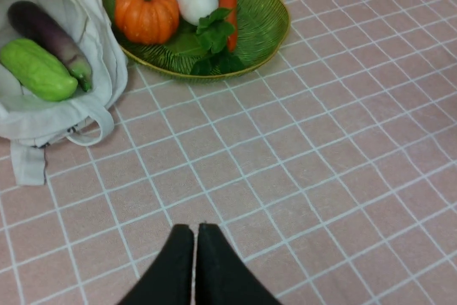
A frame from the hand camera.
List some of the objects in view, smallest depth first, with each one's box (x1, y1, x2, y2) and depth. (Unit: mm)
purple eggplant: [7, 1, 92, 92]; 448 mm
green leafy herb: [197, 30, 227, 54]; 458 mm
green leafy herb: [196, 8, 231, 34]; 459 mm
green leafy herb: [215, 22, 235, 38]; 459 mm
orange pumpkin: [114, 0, 180, 45]; 463 mm
green leafy herb: [164, 32, 207, 56]; 510 mm
green woven tray: [103, 0, 291, 83]; 533 mm

